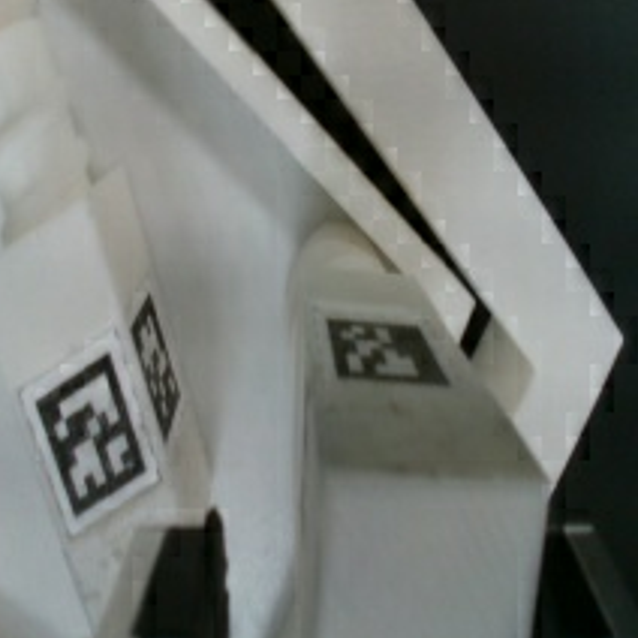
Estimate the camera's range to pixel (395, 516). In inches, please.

The camera is separated from pixel (395, 516) by 2.4in.

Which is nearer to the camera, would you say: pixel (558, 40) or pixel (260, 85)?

For pixel (558, 40) versus pixel (260, 85), closer to the camera is pixel (260, 85).

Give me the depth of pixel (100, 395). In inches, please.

Pixel (100, 395) appears at a camera distance of 4.7in.

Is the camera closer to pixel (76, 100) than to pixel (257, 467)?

Yes.

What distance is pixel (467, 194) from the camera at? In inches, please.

The picture puts pixel (467, 194) at a depth of 4.8in.

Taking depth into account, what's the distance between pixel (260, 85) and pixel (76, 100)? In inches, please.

A string stretched from pixel (260, 85) to pixel (76, 100) would measure 2.3in.

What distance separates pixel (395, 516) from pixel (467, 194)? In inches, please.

The straight-line distance between pixel (395, 516) and pixel (467, 194) is 3.0in.

